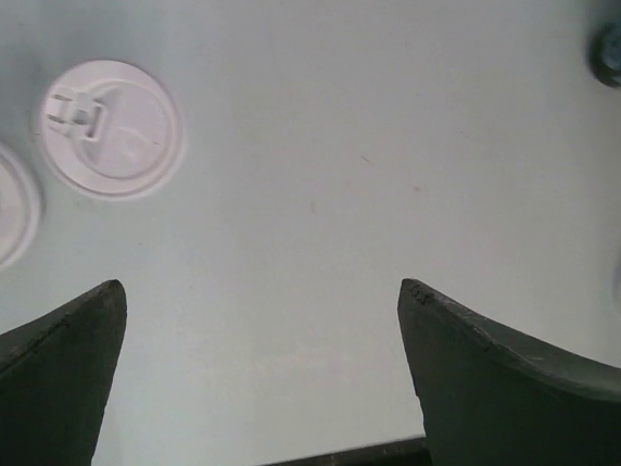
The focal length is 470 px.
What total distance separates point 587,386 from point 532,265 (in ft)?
1.55

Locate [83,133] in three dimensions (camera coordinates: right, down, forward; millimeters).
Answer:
(-136, -60, 266)

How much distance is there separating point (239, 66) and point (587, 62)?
14.13 inches

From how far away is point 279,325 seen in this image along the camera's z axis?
1.389 ft

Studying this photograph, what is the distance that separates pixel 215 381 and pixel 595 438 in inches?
15.04

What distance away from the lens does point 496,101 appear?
0.47 meters

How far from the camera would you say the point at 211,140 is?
388mm

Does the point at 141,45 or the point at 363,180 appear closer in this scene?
the point at 141,45

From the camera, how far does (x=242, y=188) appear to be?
400 millimetres

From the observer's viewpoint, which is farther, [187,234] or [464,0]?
[464,0]

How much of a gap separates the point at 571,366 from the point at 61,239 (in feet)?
1.21

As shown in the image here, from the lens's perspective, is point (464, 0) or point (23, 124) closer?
point (23, 124)

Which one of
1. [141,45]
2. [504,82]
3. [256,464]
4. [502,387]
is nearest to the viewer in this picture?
[502,387]

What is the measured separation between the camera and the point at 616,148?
0.52 meters

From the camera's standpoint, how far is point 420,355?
0.13 meters

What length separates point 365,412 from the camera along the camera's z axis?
46.0 centimetres

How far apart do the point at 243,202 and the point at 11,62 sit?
0.21m

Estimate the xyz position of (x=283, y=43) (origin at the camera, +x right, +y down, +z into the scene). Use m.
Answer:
(-0.024, -0.162, 0.400)

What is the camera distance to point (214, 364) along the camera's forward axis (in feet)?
1.34

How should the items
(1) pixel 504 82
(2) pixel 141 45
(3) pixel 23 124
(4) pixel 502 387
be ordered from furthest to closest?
(1) pixel 504 82
(2) pixel 141 45
(3) pixel 23 124
(4) pixel 502 387

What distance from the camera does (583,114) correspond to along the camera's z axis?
50.4cm

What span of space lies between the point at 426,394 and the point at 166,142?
0.22 m

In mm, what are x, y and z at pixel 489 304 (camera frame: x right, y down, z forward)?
(179, 73, 492)
